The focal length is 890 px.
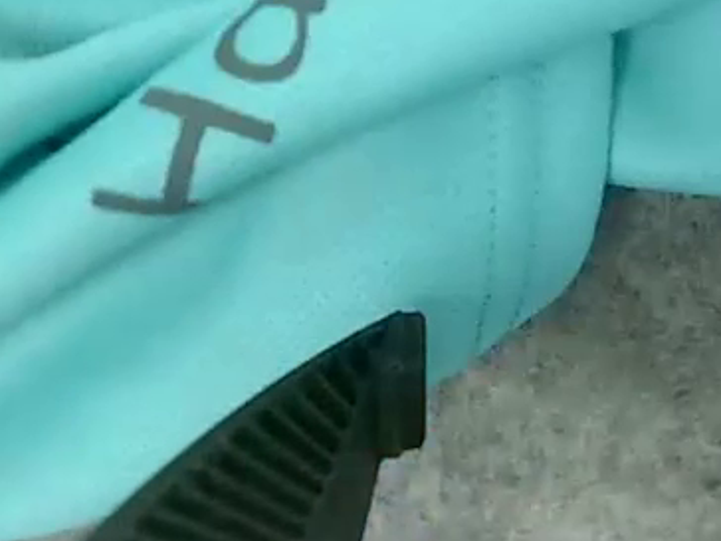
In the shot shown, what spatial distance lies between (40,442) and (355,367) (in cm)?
5.3

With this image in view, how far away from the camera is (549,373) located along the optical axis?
0.14 m

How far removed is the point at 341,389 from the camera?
115 millimetres

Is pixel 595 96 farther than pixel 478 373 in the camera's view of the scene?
No

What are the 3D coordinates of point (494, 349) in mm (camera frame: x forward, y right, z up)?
(145, 22, -13)

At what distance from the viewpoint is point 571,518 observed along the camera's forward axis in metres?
0.15

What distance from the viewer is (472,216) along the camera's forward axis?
0.12 m

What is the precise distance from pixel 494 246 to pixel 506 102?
0.068 ft

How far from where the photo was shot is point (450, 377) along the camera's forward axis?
147 millimetres

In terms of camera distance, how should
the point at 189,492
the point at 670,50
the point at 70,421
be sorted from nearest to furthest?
1. the point at 189,492
2. the point at 670,50
3. the point at 70,421

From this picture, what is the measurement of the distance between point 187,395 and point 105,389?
1.2 cm

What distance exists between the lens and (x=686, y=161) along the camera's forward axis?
4.74 inches

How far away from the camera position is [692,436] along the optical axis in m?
0.14

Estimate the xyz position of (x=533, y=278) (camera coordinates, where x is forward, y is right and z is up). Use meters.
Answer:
(0.127, 0.025, -0.001)

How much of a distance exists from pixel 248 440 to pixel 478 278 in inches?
1.61

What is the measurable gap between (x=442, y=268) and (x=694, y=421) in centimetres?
5.2

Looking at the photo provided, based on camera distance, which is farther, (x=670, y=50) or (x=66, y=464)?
(x=66, y=464)

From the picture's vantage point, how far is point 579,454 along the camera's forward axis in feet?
0.48

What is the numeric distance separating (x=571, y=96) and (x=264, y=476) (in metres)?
0.06

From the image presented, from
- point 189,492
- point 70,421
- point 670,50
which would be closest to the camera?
point 189,492

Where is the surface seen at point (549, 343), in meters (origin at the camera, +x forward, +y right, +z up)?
(0.144, 0.031, -0.012)

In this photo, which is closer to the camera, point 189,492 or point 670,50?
point 189,492

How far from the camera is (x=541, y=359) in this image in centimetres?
14.4
